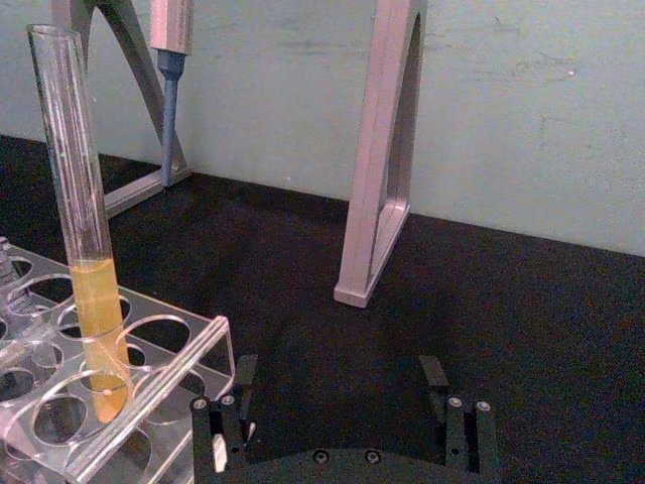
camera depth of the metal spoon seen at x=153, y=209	No metal spoon in view
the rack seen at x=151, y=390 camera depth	14.4 cm
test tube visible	Yes
